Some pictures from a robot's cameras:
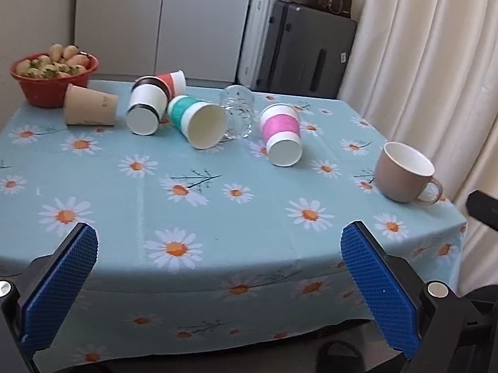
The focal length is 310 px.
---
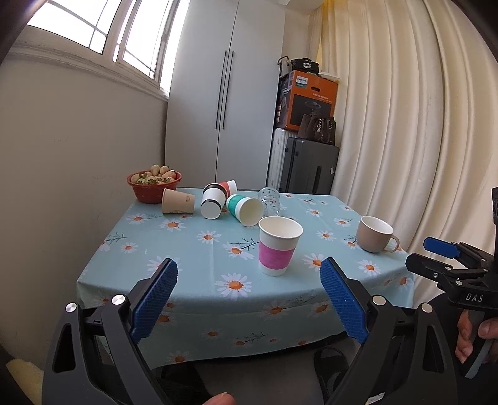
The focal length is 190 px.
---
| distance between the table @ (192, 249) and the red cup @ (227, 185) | 26.4 centimeters. |
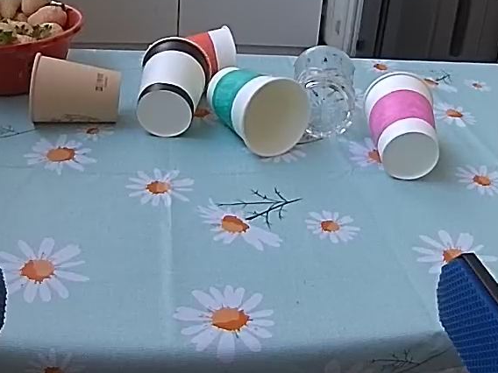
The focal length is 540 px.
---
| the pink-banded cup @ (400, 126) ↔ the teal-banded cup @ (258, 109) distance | 12.8 centimeters. |
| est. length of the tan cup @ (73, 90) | 8.8 centimeters. |
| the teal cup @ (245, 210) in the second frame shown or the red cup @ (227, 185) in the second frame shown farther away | The red cup. |
